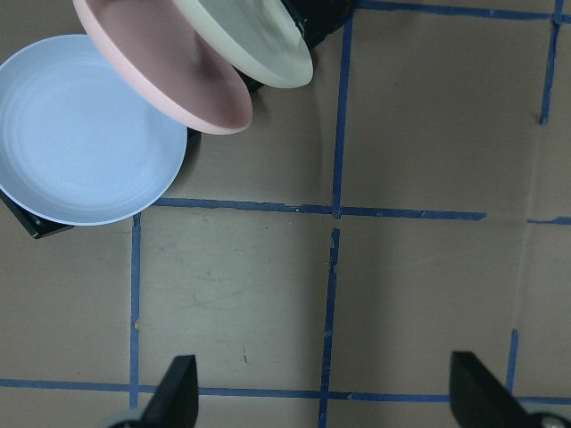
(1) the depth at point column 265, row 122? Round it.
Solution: Depth: 49 centimetres.
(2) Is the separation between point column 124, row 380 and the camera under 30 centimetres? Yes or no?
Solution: No.
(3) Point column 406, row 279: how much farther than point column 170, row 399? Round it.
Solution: 40 centimetres behind.
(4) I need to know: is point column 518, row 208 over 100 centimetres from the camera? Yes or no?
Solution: No.
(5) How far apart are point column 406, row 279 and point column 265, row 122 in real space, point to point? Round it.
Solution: Somewhere around 26 centimetres.
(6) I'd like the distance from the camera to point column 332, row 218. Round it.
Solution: About 51 centimetres from the camera.
